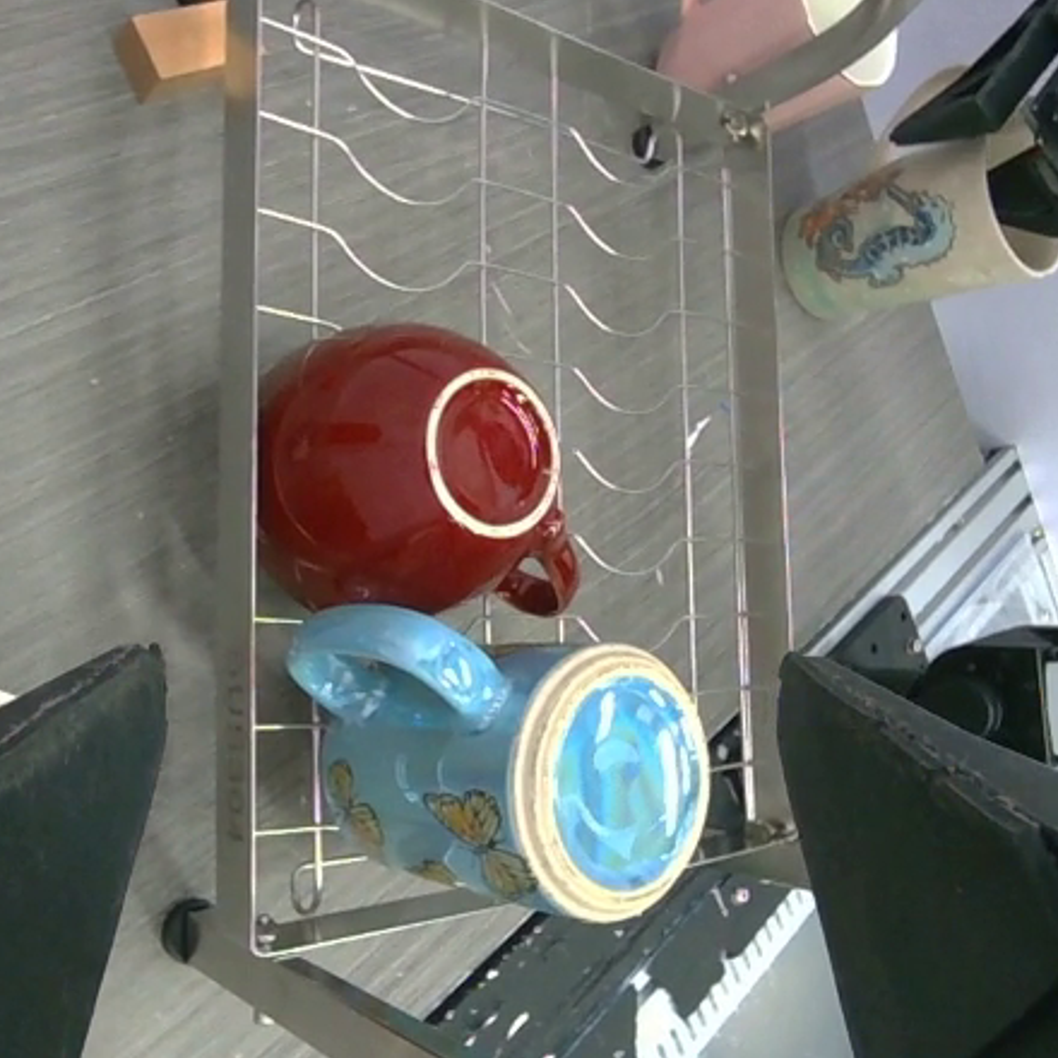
[request] gripper aperture needed for the cup near [510, 761]?
A: 28.3 centimeters B: 18.3 centimeters C: 7.7 centimeters D: 11.8 centimeters
[reply] C: 7.7 centimeters
[request] What's the spatial distance between the cup near [510, 761] and the wooden block near [169, 42]?
A: 30.2 centimeters B: 6.9 centimeters C: 14.5 centimeters
[reply] A: 30.2 centimeters
[request] How long is the cup near [510, 761] physically?
A: 42.7 centimeters B: 13.6 centimeters C: 20.0 centimeters D: 29.2 centimeters
[reply] B: 13.6 centimeters
[request] Need depth of the handle near [383, 664] from the camera.
A: 68.5 centimeters B: 34.0 centimeters
[reply] B: 34.0 centimeters
[request] Now find how far the handle near [383, 664] is from the red mug near [412, 460].
A: 14.6 centimeters B: 3.2 centimeters C: 31.4 centimeters D: 6.8 centimeters
[reply] D: 6.8 centimeters
